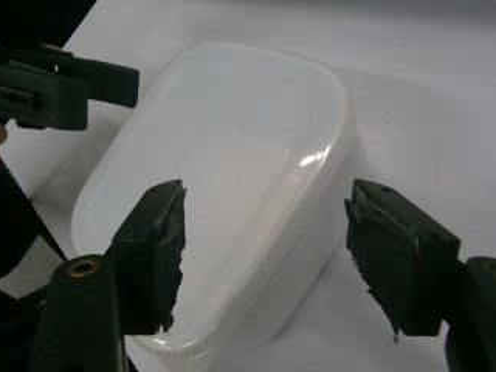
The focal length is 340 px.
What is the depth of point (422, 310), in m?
0.068
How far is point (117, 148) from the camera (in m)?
0.172
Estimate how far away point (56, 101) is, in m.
0.149
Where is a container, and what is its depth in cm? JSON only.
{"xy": [225, 92], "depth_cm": 15.0}
